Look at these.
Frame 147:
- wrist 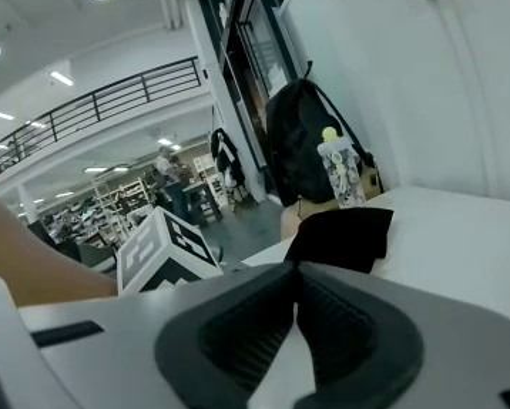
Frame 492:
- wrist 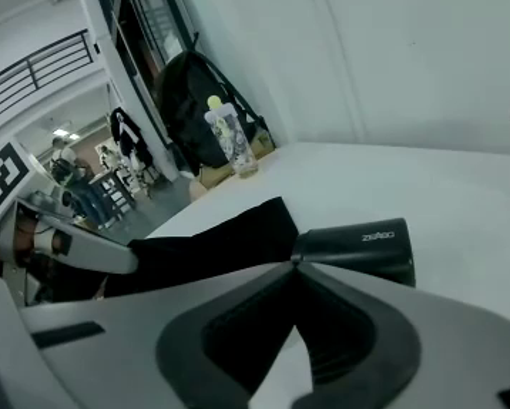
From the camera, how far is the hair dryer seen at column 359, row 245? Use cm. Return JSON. {"answer_cm": 18}
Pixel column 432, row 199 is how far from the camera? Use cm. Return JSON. {"answer_cm": 25}
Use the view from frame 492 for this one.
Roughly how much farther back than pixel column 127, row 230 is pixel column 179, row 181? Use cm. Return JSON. {"answer_cm": 70}
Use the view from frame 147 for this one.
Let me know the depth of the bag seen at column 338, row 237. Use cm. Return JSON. {"answer_cm": 42}
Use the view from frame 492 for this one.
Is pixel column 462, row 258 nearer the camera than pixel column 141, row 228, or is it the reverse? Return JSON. {"answer": "pixel column 462, row 258"}
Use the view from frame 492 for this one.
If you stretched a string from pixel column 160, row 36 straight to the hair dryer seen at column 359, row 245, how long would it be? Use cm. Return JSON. {"answer_cm": 240}
